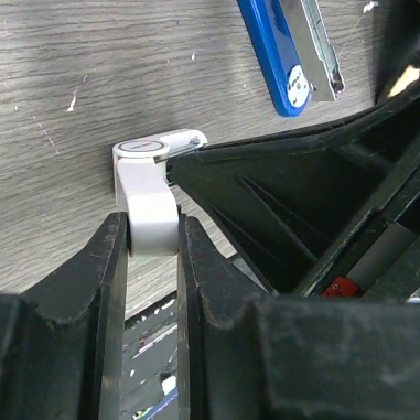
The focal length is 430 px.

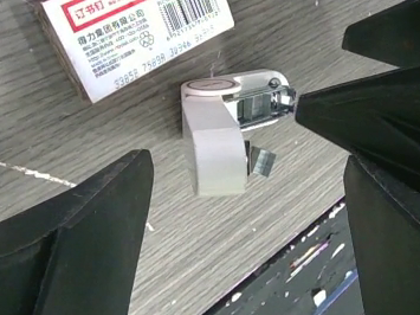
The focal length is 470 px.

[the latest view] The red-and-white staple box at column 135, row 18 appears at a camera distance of seven inches.
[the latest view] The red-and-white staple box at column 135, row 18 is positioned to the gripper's left.
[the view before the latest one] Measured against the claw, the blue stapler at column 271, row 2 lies right.
